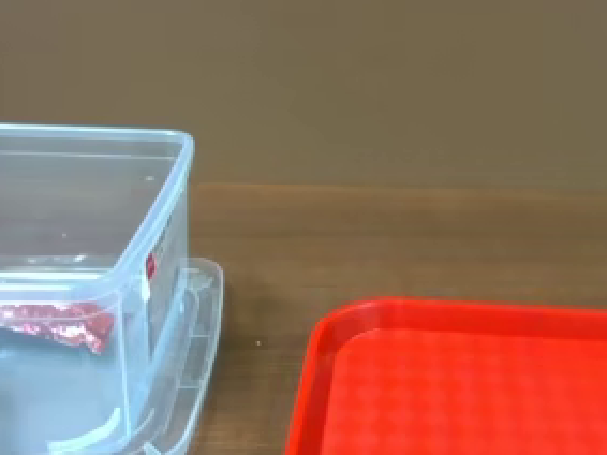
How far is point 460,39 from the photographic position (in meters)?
0.562

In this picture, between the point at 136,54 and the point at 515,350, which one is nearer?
the point at 515,350

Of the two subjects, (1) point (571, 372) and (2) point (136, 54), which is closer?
(1) point (571, 372)

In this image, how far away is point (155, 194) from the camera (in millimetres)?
428

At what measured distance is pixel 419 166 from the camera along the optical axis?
2.006 ft

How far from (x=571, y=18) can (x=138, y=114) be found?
36.3 cm

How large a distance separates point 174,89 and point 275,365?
284 millimetres

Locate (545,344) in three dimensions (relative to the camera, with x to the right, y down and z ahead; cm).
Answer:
(14.6, 7.1, 40.2)

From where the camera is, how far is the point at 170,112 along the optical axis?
599 mm

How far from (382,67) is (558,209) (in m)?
0.192

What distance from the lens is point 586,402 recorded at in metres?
0.356

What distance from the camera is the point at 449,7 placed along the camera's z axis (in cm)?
55.1

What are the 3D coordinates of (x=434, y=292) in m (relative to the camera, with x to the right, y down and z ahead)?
(0.089, 0.044, 0.462)

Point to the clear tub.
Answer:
(159, 305)

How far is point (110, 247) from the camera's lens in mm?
462

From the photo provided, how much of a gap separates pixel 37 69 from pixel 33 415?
33.0 centimetres

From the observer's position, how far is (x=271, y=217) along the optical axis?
56.1cm

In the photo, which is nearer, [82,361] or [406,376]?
[82,361]
